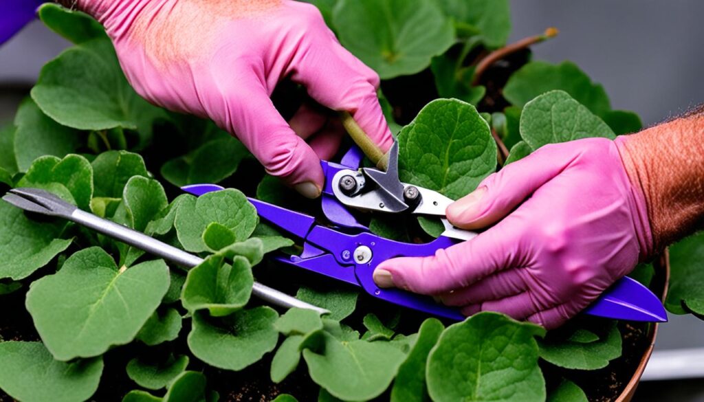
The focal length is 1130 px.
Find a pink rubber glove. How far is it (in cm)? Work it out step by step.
Position in the image: (537, 236)
Edges: (381, 285), (641, 192)
Apparent size = sqrt((641 - 381)^2 + (285 - 192)^2) = 276 px
Real size: about 14.5 cm
Depth = focal length * real size / apparent size = 1130 * 14.5 / 276 = 59.4 cm
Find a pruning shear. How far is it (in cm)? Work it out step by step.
Position in the image: (368, 248)
Edges: (185, 188), (664, 315)
Apparent size = sqrt((664 - 185)^2 + (315 - 188)^2) = 496 px
Real size: about 26.5 cm
Depth = focal length * real size / apparent size = 1130 * 26.5 / 496 = 60.4 cm
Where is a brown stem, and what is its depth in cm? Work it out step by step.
Position in the image: (509, 51)
Edges: (471, 79), (556, 28)
Apparent size = sqrt((556 - 471)^2 + (79 - 28)^2) = 99 px
Real size: about 7.0 cm
Depth = focal length * real size / apparent size = 1130 * 7.0 / 99 = 79.9 cm
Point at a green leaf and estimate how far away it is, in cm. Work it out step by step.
Position in the image: (95, 304)
Edges: (34, 324), (168, 277)
Apparent size = sqrt((168 - 34)^2 + (324 - 277)^2) = 142 px
Real size: about 7.2 cm
Depth = focal length * real size / apparent size = 1130 * 7.2 / 142 = 57.3 cm
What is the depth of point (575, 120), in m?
0.667
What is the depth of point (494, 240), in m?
0.587
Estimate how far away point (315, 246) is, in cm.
61.1
